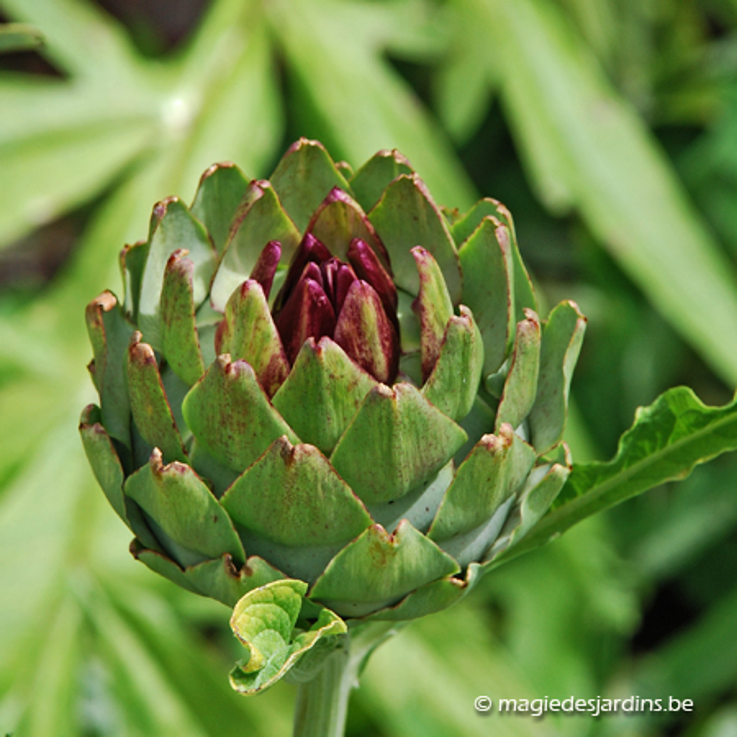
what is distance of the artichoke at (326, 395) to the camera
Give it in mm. 270 millimetres.
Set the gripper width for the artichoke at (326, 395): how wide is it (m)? 0.100 metres.
